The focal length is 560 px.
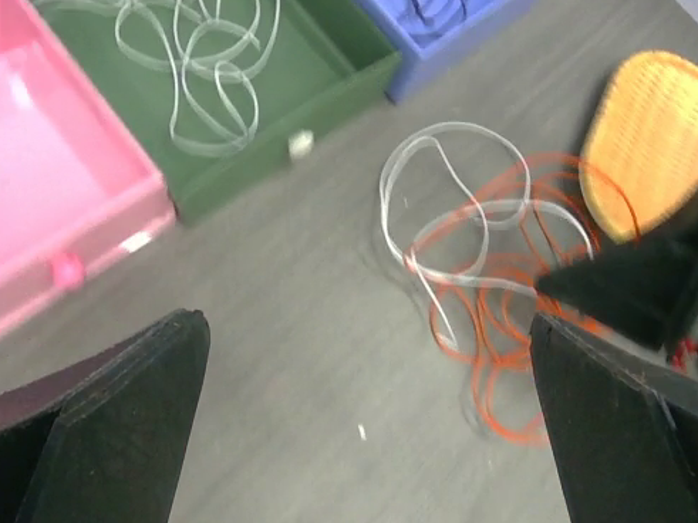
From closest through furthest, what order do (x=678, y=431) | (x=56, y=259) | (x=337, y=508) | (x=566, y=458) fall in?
(x=678, y=431), (x=566, y=458), (x=56, y=259), (x=337, y=508)

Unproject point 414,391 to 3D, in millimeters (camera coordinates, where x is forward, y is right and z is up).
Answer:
(398, 47, -93)

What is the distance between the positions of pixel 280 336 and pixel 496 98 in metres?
0.27

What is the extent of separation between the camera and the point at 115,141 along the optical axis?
1.238 ft

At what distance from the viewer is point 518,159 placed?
0.46m

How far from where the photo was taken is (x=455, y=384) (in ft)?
1.33

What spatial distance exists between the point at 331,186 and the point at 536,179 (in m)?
0.17

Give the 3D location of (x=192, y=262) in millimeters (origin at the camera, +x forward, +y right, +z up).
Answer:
(392, -108, 0)

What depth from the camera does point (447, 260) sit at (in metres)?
0.43

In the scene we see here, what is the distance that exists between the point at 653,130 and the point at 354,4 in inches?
11.35

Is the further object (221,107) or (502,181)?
(502,181)

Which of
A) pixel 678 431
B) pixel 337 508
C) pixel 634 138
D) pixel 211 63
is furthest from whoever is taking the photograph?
pixel 634 138

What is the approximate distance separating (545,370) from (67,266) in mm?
293

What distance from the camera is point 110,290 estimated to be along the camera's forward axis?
0.38 meters

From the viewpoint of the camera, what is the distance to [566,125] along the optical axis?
0.48 m

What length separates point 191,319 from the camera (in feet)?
0.46

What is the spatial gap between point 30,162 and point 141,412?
33.9 cm

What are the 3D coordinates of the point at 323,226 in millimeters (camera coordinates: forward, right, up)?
(415, -18, 26)

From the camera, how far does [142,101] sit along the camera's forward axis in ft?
1.35

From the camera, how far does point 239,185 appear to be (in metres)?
0.39

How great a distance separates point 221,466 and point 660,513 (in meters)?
0.33

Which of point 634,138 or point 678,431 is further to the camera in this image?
point 634,138
